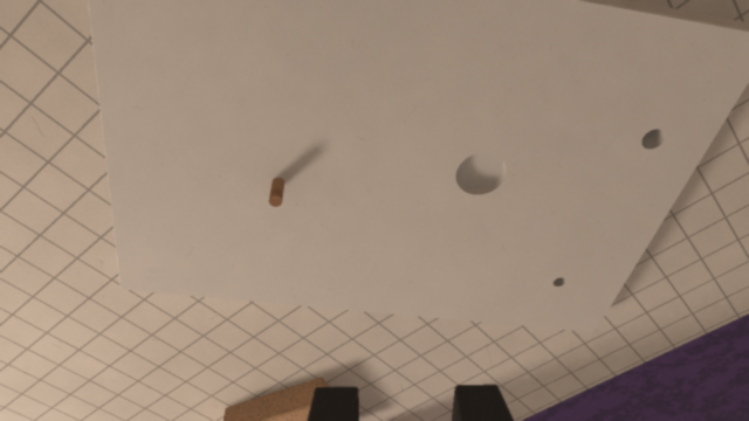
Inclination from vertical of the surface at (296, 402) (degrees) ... 1
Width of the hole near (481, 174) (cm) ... 2
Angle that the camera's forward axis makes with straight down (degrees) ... 37
